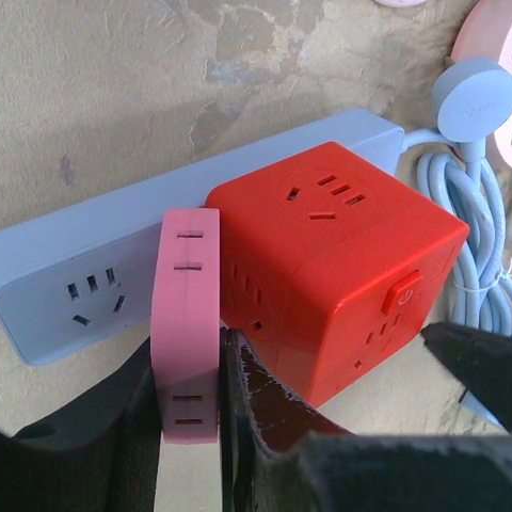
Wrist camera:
how big is the pink adapter lengthwise
Use cm. Answer: 6.4 centimetres
Edge to edge, how wide is the pink adapter (cm)? Answer: 1.6 centimetres
hey which is further back, the pink adapter or the blue power strip Answer: the blue power strip
